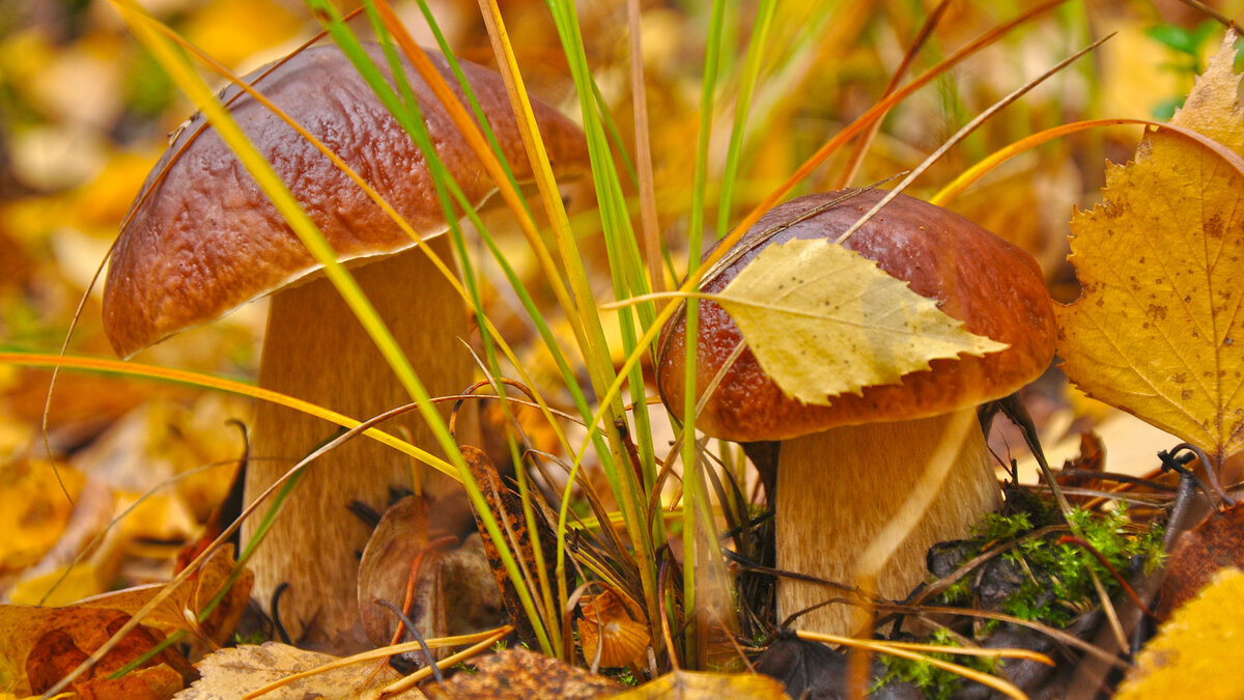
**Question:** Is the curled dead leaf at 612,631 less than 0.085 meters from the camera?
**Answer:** no

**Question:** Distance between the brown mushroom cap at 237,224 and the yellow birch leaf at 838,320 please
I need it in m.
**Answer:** I'd say 0.11 meters.

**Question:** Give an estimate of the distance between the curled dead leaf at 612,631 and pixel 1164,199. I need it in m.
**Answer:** Just about 0.11 meters.

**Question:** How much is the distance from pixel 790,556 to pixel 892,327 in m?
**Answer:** ~0.05 meters

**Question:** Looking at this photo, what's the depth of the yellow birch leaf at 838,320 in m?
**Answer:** 0.13 meters or so.

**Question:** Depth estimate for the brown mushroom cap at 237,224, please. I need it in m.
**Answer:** The depth is 0.17 meters.

